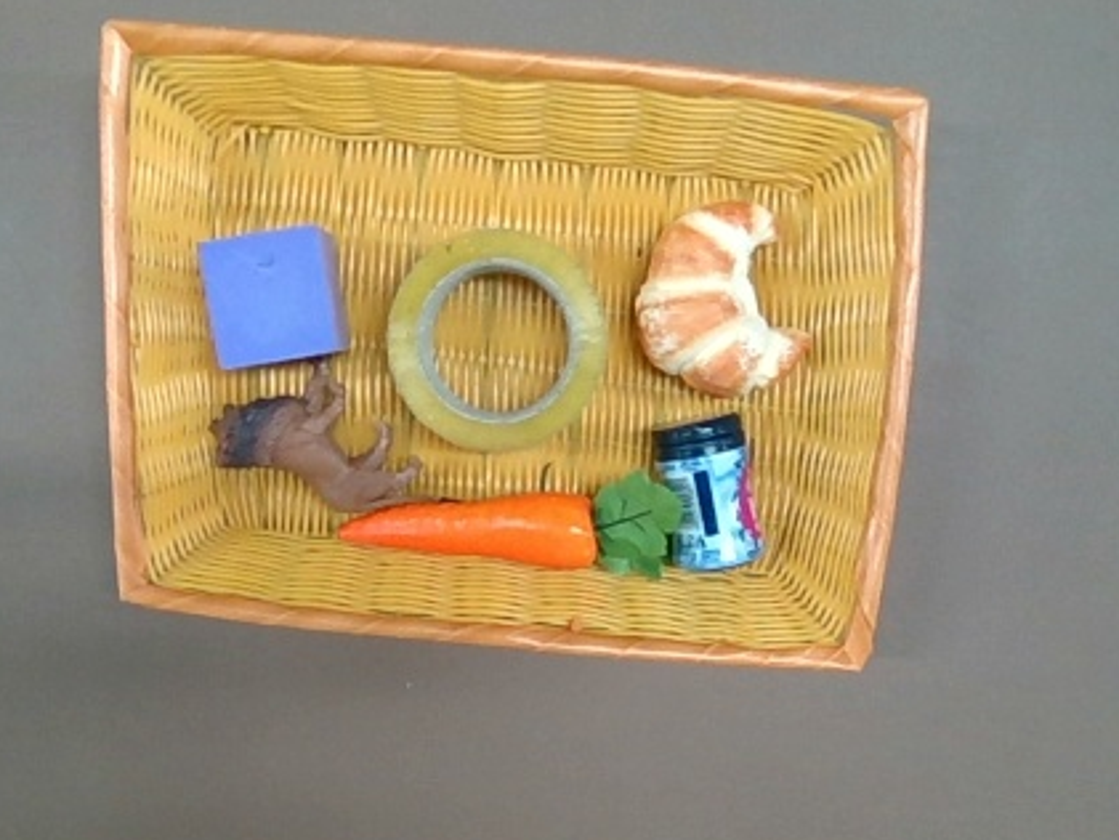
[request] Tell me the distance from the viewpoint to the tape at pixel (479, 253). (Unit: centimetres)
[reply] ~51.2cm.
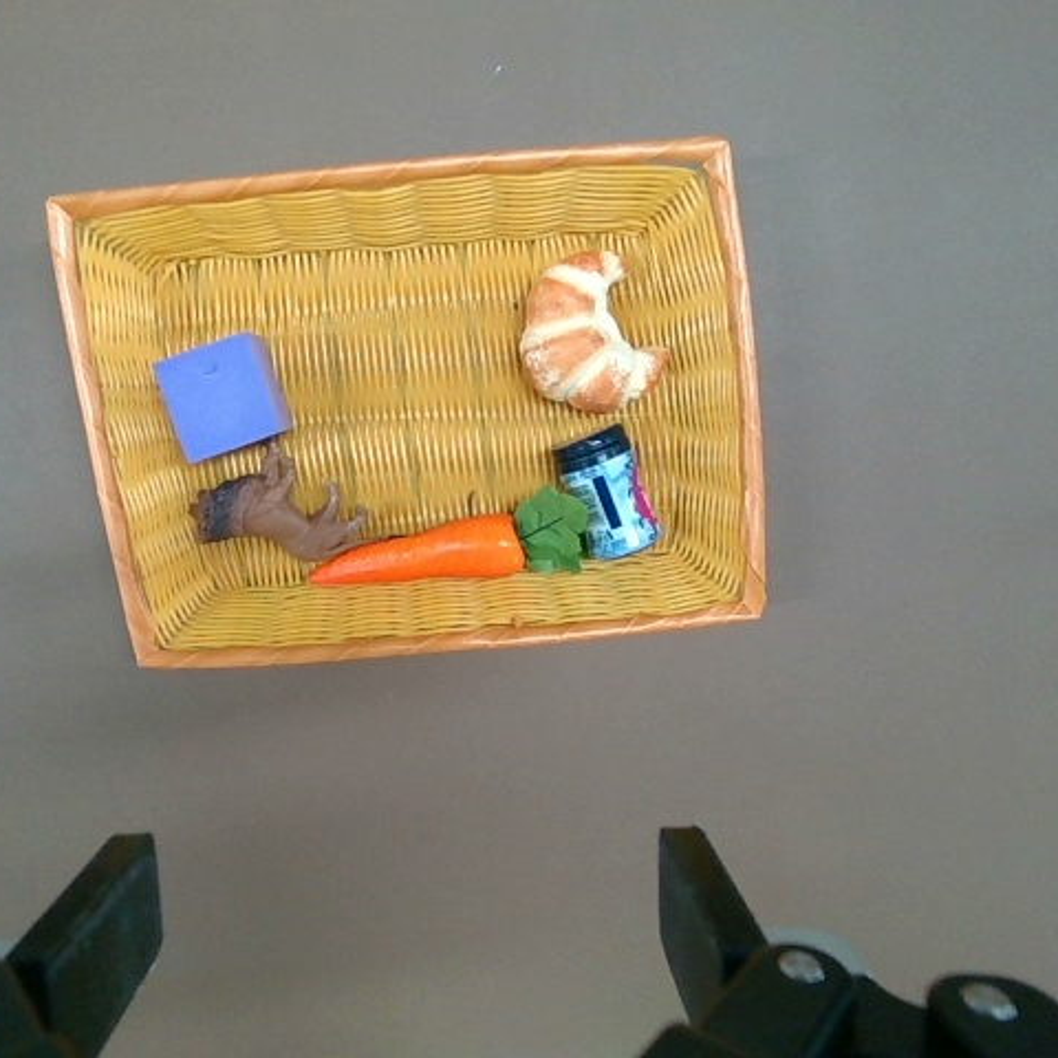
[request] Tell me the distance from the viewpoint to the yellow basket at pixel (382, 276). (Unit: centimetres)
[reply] ~54.9cm.
